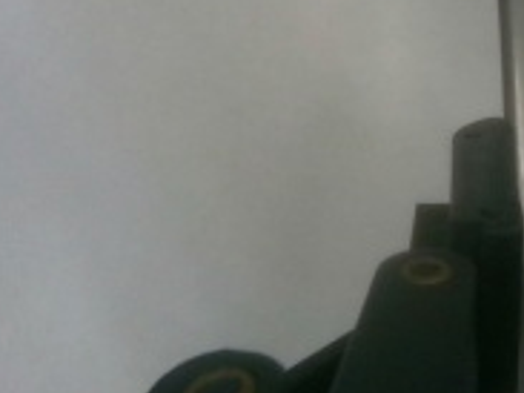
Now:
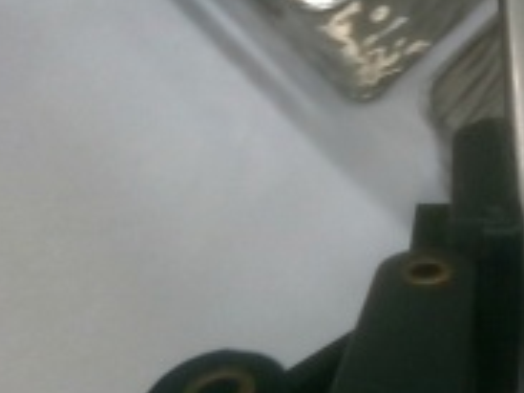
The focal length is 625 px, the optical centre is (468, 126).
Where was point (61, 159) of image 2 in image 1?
out of view
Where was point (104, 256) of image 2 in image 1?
[456, 90]
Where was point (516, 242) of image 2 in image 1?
on the gripper
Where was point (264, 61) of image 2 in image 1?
out of view
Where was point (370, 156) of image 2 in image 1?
out of view
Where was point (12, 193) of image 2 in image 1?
out of view
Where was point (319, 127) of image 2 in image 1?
out of view
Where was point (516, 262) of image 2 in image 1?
on the gripper
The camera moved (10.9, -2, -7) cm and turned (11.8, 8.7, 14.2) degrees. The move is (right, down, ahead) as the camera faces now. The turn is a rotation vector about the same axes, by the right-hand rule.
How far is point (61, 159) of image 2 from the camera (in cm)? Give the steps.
Same point in image 1: out of view, so can't triangulate
Estimated depth ≈ 24.2 cm
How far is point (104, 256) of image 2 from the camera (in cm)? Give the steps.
Same point in image 1: (456, 90)
Lens distortion: small
With the camera's turn undone = (456, 90) rotated by (-11.8, -8.7, -14.2) degrees = (368, 235)
Shift in x = 368 − 104 = 264 px
Pixels from centre = 368 − 468 = -100 px
Depth = (focal length × move right − pixels from centre × move ahead) / shift = (625 × 10.9 − (-100) × (-7)) / 264 = (6812.5 − 700) / 264 = 6112.5 / 264 = 23.2 cm
